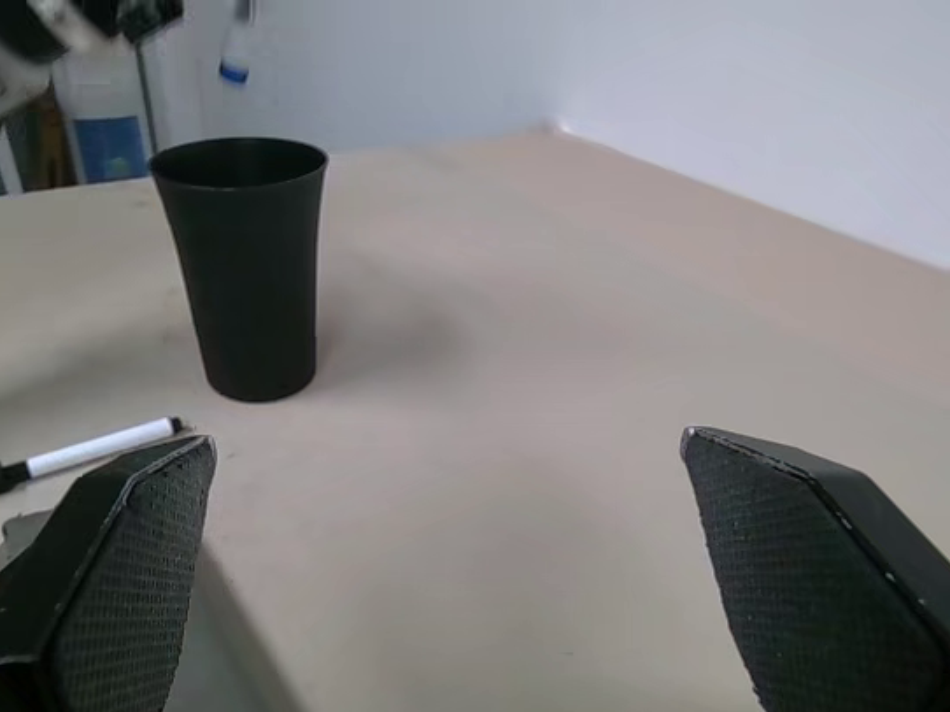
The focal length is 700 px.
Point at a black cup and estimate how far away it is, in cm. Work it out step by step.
Location: (253, 323)
Edges: (238, 139), (238, 398)
Size in pixels = 398 - 139 = 259 px
True size: about 13.1 cm
Distance = focal length * true size / size in pixels = 700 * 13.1 / 259 = 35.4 cm
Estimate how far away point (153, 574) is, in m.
0.077
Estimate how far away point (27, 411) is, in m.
0.351
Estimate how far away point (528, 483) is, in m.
0.306
